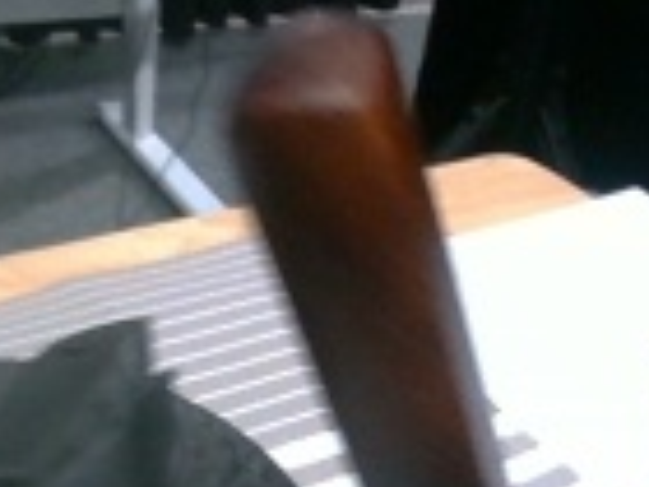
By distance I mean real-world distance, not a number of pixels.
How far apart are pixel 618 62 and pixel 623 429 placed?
1059mm

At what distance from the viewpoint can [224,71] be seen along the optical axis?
230.9 centimetres

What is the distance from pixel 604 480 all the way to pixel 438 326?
13.35 inches

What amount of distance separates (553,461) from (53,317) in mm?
219

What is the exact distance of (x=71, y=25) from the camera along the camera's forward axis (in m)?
2.274

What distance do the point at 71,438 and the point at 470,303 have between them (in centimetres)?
41.6

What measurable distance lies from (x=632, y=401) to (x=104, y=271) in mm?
250

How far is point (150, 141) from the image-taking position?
1.895 metres

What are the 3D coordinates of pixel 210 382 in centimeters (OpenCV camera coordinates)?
(-4.6, 5.7, 40.3)

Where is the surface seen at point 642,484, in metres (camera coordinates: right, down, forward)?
(0.125, 0.095, 0.386)

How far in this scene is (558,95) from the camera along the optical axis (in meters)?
1.530

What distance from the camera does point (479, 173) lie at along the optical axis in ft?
2.131

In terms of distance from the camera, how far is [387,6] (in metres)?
2.789

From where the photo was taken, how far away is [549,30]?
1.477 metres

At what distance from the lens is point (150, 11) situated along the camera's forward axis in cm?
179.5

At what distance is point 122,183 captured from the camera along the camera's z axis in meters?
1.809

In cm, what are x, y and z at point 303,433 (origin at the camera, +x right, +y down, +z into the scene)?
(-0.8, 7.3, 38.2)
